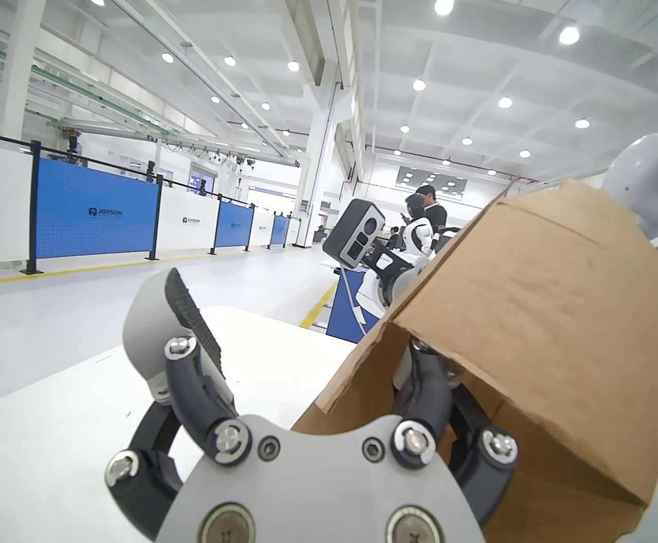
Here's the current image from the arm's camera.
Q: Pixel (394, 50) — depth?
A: Close to 372.1 cm.
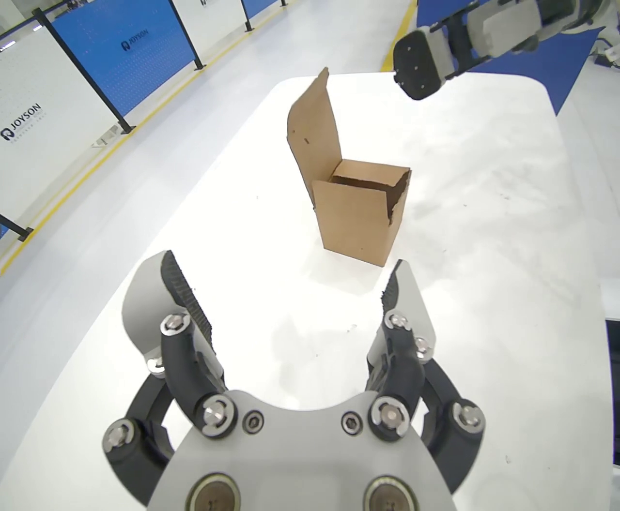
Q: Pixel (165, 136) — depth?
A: Close to 210.8 cm.
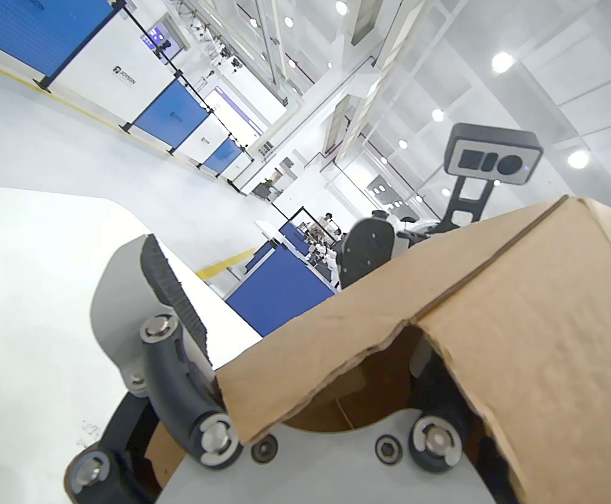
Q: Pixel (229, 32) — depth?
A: Close to 585.1 cm.
